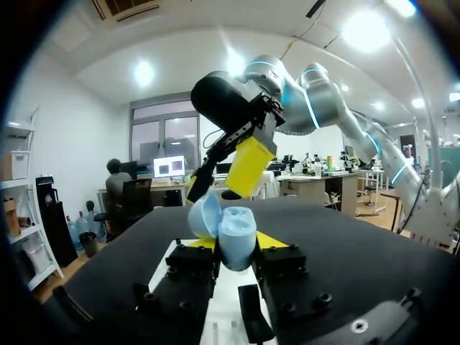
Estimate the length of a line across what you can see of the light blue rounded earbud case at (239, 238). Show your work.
Actual size ≈ 2.8 cm
Endpoints: (218, 238), (256, 238)
Size in pixels = 256 - 218 = 38 px
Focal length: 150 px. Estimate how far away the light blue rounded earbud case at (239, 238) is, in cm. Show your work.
Depth = focal length · actual size / size in pixels = 150 · 2.8 / 38 = 11.1 cm
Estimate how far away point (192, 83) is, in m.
2.250
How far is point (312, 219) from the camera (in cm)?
38.5
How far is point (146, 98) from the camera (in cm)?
247.4
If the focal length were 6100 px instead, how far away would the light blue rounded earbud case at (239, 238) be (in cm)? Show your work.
Depth = focal length · actual size / size in pixels = 6100 · 2.8 / 38 = 449.5 cm
